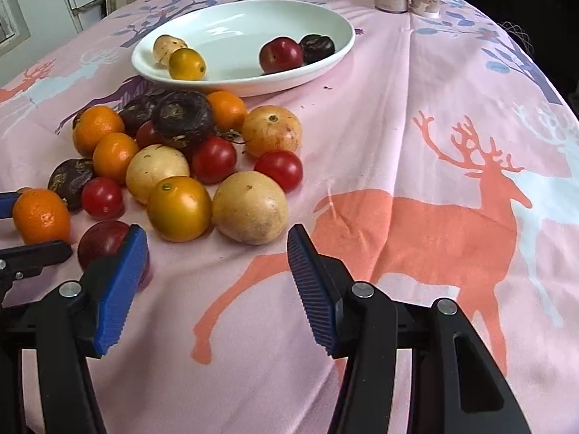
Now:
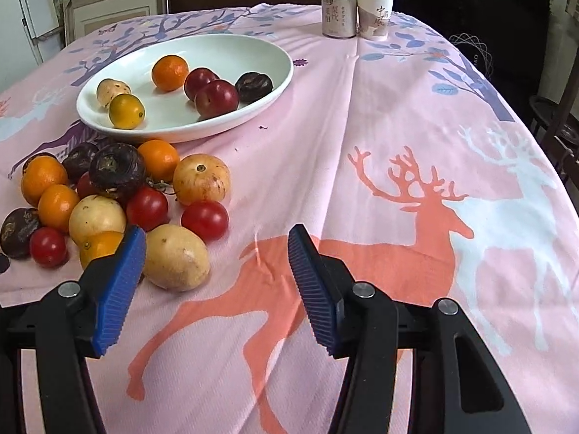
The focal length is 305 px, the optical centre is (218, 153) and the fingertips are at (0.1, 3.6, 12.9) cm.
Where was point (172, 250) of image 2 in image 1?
[257, 198]
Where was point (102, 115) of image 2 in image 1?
[158, 71]
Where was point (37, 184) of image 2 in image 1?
[93, 132]
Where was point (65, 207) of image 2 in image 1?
[124, 156]
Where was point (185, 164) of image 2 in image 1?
[255, 114]
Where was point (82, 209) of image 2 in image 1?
[143, 158]
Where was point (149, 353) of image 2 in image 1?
[217, 312]
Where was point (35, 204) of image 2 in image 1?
[89, 154]
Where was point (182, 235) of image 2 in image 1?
[264, 182]
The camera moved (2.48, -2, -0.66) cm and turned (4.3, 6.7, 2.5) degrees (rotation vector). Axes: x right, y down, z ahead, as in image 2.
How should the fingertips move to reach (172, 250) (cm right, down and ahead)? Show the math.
In image 1: (257, 198)
Lens distortion: small
Without the rotation = (257, 198) rotated by (-4.3, -6.7, -2.5) degrees = (224, 220)
Parallax in x = 224 - 172 = 52 px
Pixels from centre = 224 - 218 = 6 px
Depth = (focal length * move right - pixels from centre * move ahead) / parallax = (305 * 2.48 - 6 * (-0.66)) / 52 = (756.4 - (-3.96)) / 52 = 760.36 / 52 = 14.6 cm
Right of the camera ~ -2.3 cm
Down from the camera ~ 4.8 cm
Offset = (right, down, depth) - fingertips = (-2.3, 4.8, 14.6) - (0.1, 3.6, 12.9) = (-2.4, 1.2, 1.7) cm
Is that point where the fingertips would close? maybe
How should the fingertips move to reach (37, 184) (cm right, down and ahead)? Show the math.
In image 1: (93, 132)
Lens distortion: too large to triangulate
Depth ~ 21.9 cm
Right of the camera ~ -15.0 cm
Down from the camera ~ 2.5 cm
Offset = (right, down, depth) - fingertips = (-15.0, 2.5, 21.9) - (0.1, 3.6, 12.9) = (-15.1, -1.1, 9.0) cm
Is that point where the fingertips would close? no
